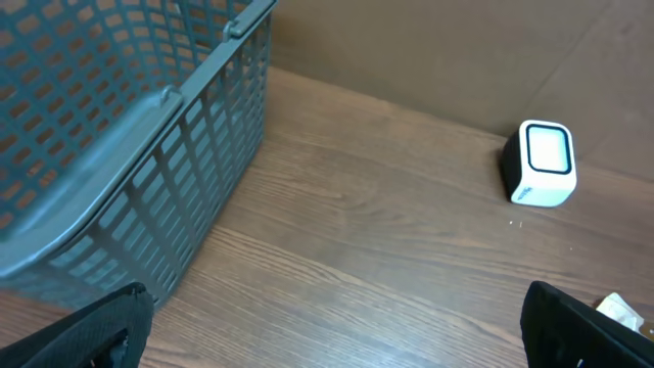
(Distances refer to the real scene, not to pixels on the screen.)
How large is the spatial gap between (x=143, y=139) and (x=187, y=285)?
0.902 feet

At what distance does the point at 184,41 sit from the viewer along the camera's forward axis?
51.7cm

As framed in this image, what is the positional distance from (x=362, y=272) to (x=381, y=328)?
0.079m

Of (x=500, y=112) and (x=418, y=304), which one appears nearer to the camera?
(x=418, y=304)

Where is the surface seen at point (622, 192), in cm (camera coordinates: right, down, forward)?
(54.6, 1.3, 60.9)

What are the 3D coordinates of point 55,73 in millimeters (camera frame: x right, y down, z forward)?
(-348, -143, 418)

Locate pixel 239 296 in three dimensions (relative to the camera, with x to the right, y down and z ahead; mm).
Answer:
(-118, 147, 439)

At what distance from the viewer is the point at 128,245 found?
26.7 cm

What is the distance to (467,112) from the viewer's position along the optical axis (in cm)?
65.2

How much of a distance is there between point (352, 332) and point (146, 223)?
28.3 centimetres

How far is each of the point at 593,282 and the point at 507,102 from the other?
32.6 centimetres

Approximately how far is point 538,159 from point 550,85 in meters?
0.133

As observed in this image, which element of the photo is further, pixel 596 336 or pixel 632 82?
pixel 632 82

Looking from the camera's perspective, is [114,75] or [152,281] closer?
[152,281]

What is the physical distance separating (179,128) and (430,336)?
0.390 meters

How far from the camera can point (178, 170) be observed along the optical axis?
11.72 inches

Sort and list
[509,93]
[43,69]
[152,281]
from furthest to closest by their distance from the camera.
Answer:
1. [509,93]
2. [43,69]
3. [152,281]

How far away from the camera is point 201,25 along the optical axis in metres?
0.476

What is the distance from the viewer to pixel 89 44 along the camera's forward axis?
453 millimetres

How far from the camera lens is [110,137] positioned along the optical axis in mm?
534

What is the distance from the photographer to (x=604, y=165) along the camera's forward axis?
0.624 metres

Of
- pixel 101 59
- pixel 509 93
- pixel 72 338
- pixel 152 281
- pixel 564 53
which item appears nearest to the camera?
pixel 72 338

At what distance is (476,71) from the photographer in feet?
1.911
